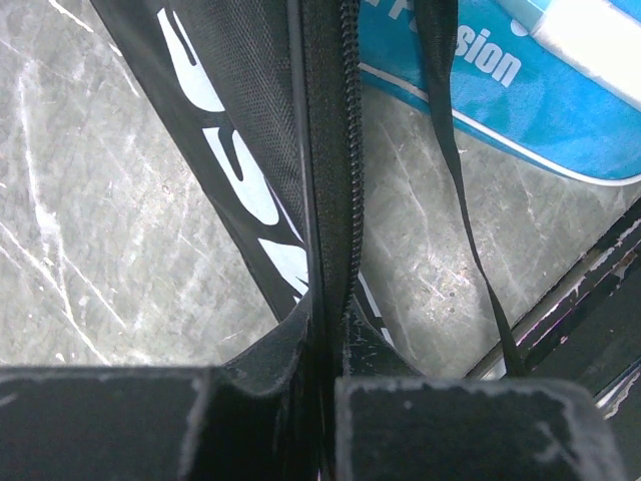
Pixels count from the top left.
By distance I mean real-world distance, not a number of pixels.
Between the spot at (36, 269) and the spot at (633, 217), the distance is 36 cm.
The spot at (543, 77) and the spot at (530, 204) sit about 7 cm from each other.
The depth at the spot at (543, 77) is 20 cm.
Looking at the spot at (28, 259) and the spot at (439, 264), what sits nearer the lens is the spot at (439, 264).
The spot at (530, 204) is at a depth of 23 cm.
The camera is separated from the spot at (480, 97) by 20 cm.
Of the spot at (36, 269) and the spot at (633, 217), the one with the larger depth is the spot at (36, 269).
